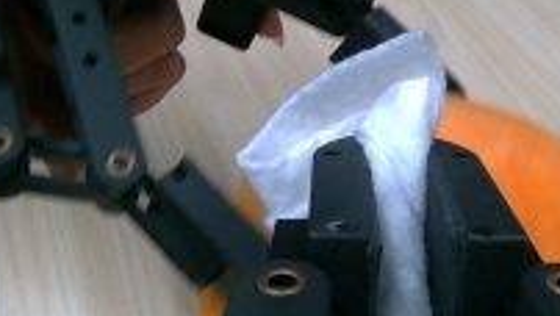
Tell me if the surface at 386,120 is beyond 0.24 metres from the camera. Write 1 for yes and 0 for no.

0

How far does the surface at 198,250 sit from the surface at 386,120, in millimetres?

about 46 millimetres

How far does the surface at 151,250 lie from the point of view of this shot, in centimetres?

about 25.7 centimetres

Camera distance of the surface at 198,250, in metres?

about 0.123 metres

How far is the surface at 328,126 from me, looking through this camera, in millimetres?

about 116 millimetres

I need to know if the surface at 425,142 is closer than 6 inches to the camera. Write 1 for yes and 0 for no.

1

